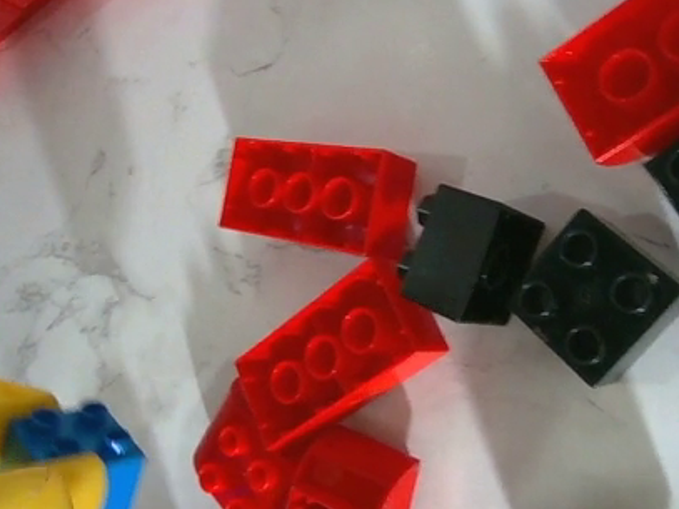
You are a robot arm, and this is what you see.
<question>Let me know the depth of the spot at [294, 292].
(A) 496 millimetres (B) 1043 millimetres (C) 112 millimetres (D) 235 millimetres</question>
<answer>(D) 235 millimetres</answer>
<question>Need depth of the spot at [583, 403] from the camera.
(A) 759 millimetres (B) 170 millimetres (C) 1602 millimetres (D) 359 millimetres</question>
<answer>(B) 170 millimetres</answer>
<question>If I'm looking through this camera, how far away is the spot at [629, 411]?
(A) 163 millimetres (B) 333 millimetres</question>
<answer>(A) 163 millimetres</answer>
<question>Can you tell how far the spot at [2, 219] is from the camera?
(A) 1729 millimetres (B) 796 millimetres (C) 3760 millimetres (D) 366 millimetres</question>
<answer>(D) 366 millimetres</answer>
